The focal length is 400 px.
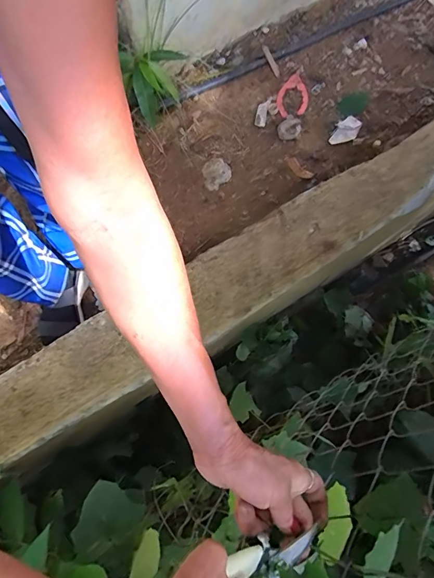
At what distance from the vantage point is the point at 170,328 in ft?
0.961

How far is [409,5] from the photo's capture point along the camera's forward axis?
1.268 meters

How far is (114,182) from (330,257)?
25.88 inches

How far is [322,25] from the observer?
1247mm

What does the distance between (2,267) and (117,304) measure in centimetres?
56.0

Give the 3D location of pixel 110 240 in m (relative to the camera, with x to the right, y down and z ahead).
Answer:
(-0.073, -0.033, 0.270)

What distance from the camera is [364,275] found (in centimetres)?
132.7

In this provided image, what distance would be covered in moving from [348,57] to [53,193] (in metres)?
1.257

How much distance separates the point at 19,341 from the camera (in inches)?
37.33

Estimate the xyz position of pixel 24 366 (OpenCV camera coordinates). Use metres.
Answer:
(-0.366, 0.147, 0.753)

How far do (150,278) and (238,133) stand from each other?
92.1 cm

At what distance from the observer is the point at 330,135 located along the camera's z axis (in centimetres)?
111.0

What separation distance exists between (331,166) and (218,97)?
0.377 m

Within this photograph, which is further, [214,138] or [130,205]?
[214,138]

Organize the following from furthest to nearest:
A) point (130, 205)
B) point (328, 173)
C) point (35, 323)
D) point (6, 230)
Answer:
point (328, 173), point (35, 323), point (6, 230), point (130, 205)

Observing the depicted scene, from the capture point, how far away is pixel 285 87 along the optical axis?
3.771 feet

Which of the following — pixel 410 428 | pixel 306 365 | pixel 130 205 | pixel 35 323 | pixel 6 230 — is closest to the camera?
pixel 130 205

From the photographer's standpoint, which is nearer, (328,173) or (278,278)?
(278,278)

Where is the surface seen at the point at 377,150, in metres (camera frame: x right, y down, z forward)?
(0.437, -0.376, 1.079)

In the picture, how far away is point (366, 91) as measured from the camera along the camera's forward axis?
3.856ft

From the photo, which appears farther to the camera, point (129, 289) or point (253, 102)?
point (253, 102)

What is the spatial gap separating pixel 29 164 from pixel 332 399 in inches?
24.88

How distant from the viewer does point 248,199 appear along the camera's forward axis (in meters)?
1.046
